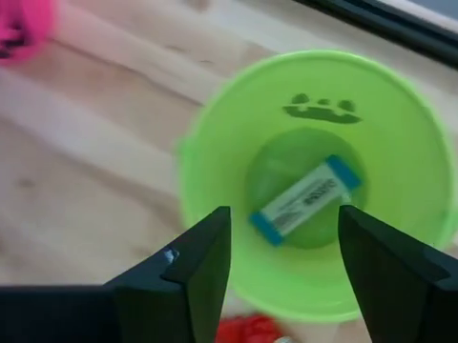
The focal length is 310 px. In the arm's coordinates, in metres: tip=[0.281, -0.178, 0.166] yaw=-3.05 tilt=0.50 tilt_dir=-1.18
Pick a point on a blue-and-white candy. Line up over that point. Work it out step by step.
Blue-and-white candy: pixel (304, 199)
Going straight down, the gripper lands at: (307, 214)
Error right in the picture ≈ -0.002 m
Error up in the picture ≈ 0.012 m
Picture right, in the arm's axes = (cos(yaw), sin(yaw)) = (cos(-3.05), sin(-3.05)) = (-0.996, -0.091)
Picture up, in the arm's axes = (-sin(yaw), cos(yaw)) = (0.091, -0.996)
Move = error right × picture right + error up × picture up = -0.002 × (-0.996, -0.091) + 0.012 × (0.091, -0.996) = (0.003, -0.012) m
Target = tip + move = (0.281, -0.178) + (0.003, -0.012) = (0.284, -0.190) m
Distance to move = √(0.003² + (-0.012)²) = 0.012 m
Lined up before the move (within 0.02 m)? 0.012 < 0.02, so yes
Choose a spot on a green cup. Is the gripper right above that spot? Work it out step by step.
Green cup: pixel (399, 162)
Going straight down, the gripper lands at: (307, 214)
Error right in the picture ≈ 0.062 m
Error up in the picture ≈ 0.036 m
Picture right, in the arm's axes = (cos(yaw), sin(yaw)) = (cos(-3.05), sin(-3.05)) = (-0.996, -0.091)
Picture up, in the arm's axes = (-sin(yaw), cos(yaw)) = (0.091, -0.996)
Move = error right × picture right + error up × picture up = 0.062 × (-0.996, -0.091) + 0.036 × (0.091, -0.996) = (-0.058, -0.041) m
Target = tip + move = (0.281, -0.178) + (-0.058, -0.041) = (0.223, -0.219) m
Distance to move = √((-0.058)² + (-0.041)²) = 0.071 m
Lined up (within 0.02 m)? 0.071 ≥ 0.02, so no
